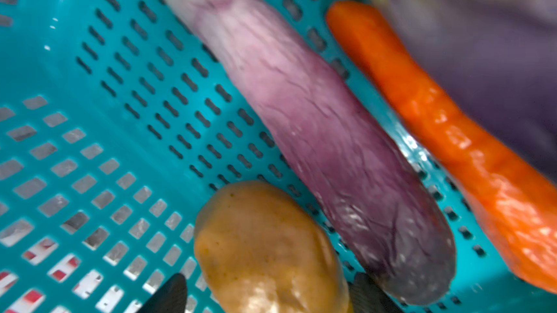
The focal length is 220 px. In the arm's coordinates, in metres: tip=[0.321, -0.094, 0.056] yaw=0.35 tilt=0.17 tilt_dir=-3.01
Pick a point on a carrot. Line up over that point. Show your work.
Carrot: pixel (526, 213)
Going straight down, the gripper lands at: (266, 285)
Offset right in the picture ≈ 0.086 m
Offset up in the picture ≈ 0.040 m
Picture right, in the arm's axes = (cos(yaw), sin(yaw)) = (cos(0.35), sin(0.35)) = (0.939, 0.343)
Picture up, in the arm's axes = (-sin(yaw), cos(yaw)) = (-0.343, 0.939)
Move = offset right · picture right + offset up · picture up = 0.086 · (0.939, 0.343) + 0.040 · (-0.343, 0.939) = (0.067, 0.067) m
New position = tip + move = (0.321, -0.094) + (0.067, 0.067) = (0.388, -0.027) m
Length of the move = √(0.067² + 0.067²) = 0.095 m
Already lined up (within 0.02 m)? 0.095 ≥ 0.02, so no
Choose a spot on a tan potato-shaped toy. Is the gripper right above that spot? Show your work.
Tan potato-shaped toy: pixel (264, 252)
Going straight down, the gripper lands at: (266, 285)
Offset right in the picture ≈ -0.001 m
Offset up in the picture ≈ 0.018 m
Picture right, in the arm's axes = (cos(yaw), sin(yaw)) = (cos(0.35), sin(0.35)) = (0.939, 0.343)
Picture up, in the arm's axes = (-sin(yaw), cos(yaw)) = (-0.343, 0.939)
Move = offset right · picture right + offset up · picture up = -0.001 · (0.939, 0.343) + 0.018 · (-0.343, 0.939) = (-0.007, 0.017) m
New position = tip + move = (0.321, -0.094) + (-0.007, 0.017) = (0.314, -0.077) m
Length of the move = √((-0.007)² + 0.017²) = 0.018 m
Lined up (within 0.02 m)? 0.018 < 0.02, so yes
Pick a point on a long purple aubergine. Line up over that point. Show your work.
Long purple aubergine: pixel (387, 246)
Going straight down, the gripper lands at: (266, 285)
Offset right in the picture ≈ 0.043 m
Offset up in the picture ≈ 0.027 m
Picture right, in the arm's axes = (cos(yaw), sin(yaw)) = (cos(0.35), sin(0.35)) = (0.939, 0.343)
Picture up, in the arm's axes = (-sin(yaw), cos(yaw)) = (-0.343, 0.939)
Move = offset right · picture right + offset up · picture up = 0.043 · (0.939, 0.343) + 0.027 · (-0.343, 0.939) = (0.031, 0.040) m
New position = tip + move = (0.321, -0.094) + (0.031, 0.040) = (0.352, -0.054) m
Length of the move = √(0.031² + 0.040²) = 0.051 m
Already lined up (within 0.02 m)? 0.051 ≥ 0.02, so no
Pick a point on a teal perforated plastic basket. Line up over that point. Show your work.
Teal perforated plastic basket: pixel (106, 125)
Going straight down, the gripper lands at: (266, 285)
Offset right in the picture ≈ -0.094 m
Offset up in the picture ≈ 0.051 m
Picture right, in the arm's axes = (cos(yaw), sin(yaw)) = (cos(0.35), sin(0.35)) = (0.939, 0.343)
Picture up, in the arm's axes = (-sin(yaw), cos(yaw)) = (-0.343, 0.939)
Move = offset right · picture right + offset up · picture up = -0.094 · (0.939, 0.343) + 0.051 · (-0.343, 0.939) = (-0.106, 0.016) m
New position = tip + move = (0.321, -0.094) + (-0.106, 0.016) = (0.215, -0.078) m
Length of the move = √((-0.106)² + 0.016²) = 0.107 m
Already lined up (within 0.02 m)? 0.107 ≥ 0.02, so no
